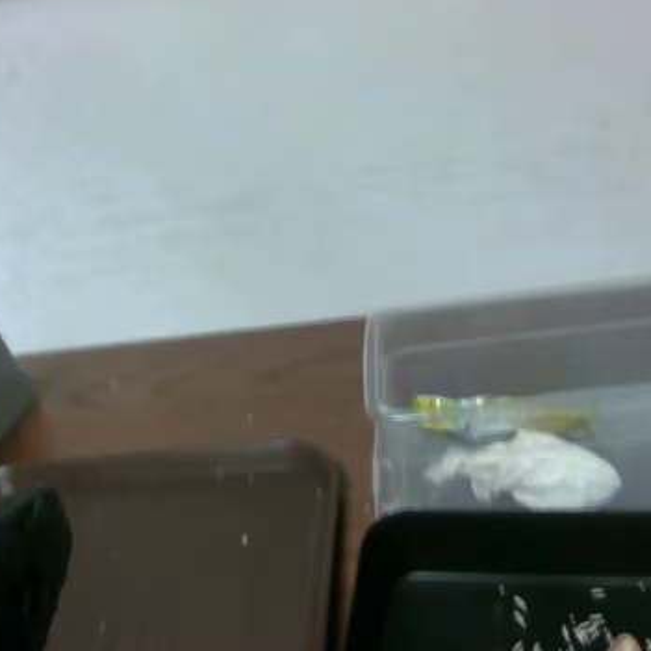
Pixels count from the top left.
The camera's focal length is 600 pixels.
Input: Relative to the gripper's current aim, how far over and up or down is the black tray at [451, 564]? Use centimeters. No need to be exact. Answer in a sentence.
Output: To center the black tray at [451, 564] on the tool axis, the gripper moves 5 cm right and 20 cm down.
